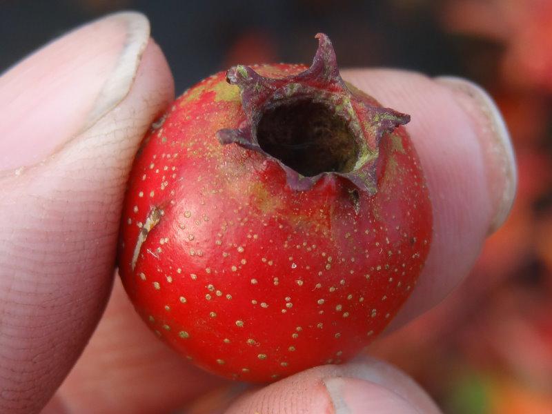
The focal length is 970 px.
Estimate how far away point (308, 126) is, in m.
0.066
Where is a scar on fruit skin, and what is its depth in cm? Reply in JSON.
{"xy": [145, 232], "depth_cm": 6.3}
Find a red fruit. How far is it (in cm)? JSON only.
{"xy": [273, 219], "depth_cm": 5.9}
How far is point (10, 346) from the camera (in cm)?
6.8
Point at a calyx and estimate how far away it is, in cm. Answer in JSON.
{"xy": [319, 94], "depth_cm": 6.2}
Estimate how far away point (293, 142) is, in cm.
6.7
